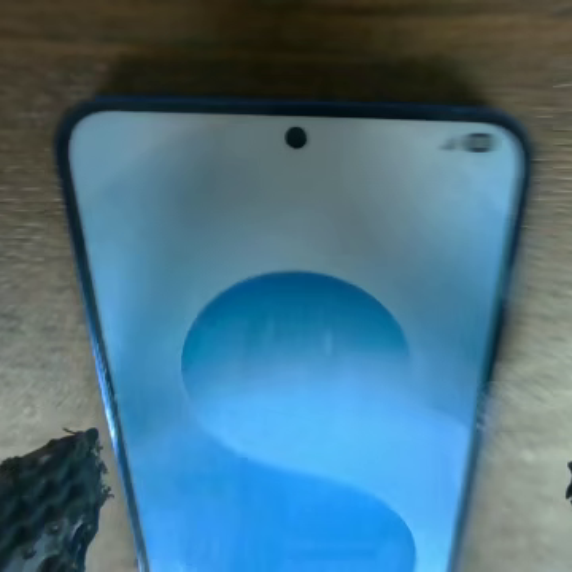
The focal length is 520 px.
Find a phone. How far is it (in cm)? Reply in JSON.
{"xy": [294, 228], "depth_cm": 8.9}
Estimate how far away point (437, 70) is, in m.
0.085
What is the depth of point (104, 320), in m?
0.097
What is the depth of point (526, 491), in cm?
12.6
